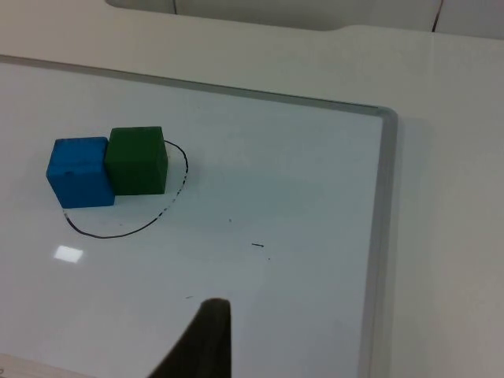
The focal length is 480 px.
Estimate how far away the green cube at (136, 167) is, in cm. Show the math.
Physical size ≈ 6.7 cm
Endpoints: (135, 127), (137, 194)
Size in the image = √((137 - 135)² + (194 - 127)²) = 67 px
Distance = focal length × physical size / size in the image = 480 × 6.7 / 67 = 48.0 cm
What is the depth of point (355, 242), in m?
0.445
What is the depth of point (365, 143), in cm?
53.3
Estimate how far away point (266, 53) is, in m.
0.657
